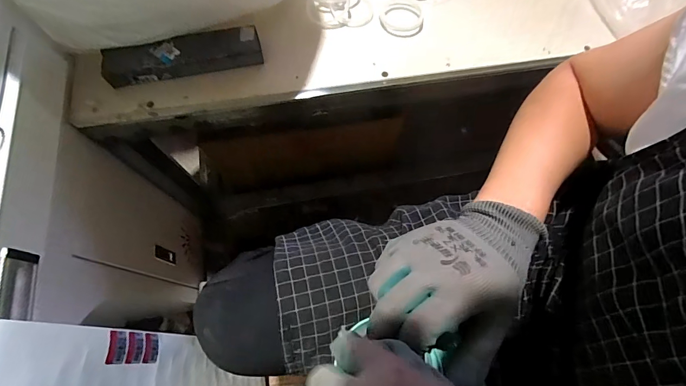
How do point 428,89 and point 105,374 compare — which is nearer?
point 105,374

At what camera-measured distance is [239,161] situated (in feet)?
2.821

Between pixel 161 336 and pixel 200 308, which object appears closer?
pixel 200 308

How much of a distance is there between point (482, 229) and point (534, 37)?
0.453m

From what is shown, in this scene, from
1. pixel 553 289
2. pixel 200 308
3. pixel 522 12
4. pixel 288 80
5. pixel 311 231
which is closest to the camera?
pixel 553 289

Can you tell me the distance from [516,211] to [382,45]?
358 mm

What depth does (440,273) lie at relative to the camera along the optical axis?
25.5 centimetres

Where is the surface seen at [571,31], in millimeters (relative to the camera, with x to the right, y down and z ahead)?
(369, -261, 571)

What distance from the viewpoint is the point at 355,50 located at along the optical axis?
54.2 centimetres

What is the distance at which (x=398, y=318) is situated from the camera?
25.6 cm

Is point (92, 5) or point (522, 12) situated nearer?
point (92, 5)

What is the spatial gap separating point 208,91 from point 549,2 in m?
0.582

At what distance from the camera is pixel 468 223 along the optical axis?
0.295m

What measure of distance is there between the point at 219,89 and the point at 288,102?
3.59 inches

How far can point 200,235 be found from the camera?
836 millimetres

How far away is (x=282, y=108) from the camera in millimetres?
541

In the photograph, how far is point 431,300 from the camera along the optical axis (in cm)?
25.1

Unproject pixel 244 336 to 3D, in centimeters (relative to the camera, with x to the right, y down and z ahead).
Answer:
(-9.7, 14.4, 38.1)

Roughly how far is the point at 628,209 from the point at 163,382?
531 millimetres

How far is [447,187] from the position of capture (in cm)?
95.2

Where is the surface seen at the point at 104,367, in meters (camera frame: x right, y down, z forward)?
(-0.248, 0.183, 0.408)

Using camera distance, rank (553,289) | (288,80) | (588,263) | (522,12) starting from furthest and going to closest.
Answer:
(522,12) > (288,80) > (553,289) > (588,263)

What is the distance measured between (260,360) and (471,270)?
0.819 ft
